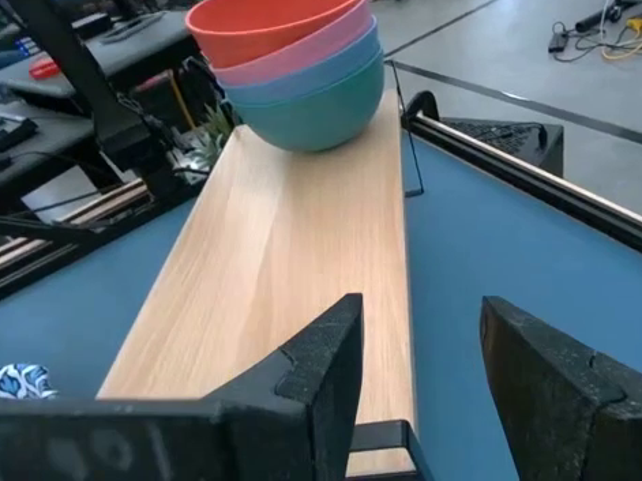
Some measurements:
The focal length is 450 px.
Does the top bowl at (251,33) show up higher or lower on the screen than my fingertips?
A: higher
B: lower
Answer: A: higher
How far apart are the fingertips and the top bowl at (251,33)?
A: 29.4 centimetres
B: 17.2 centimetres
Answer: A: 29.4 centimetres
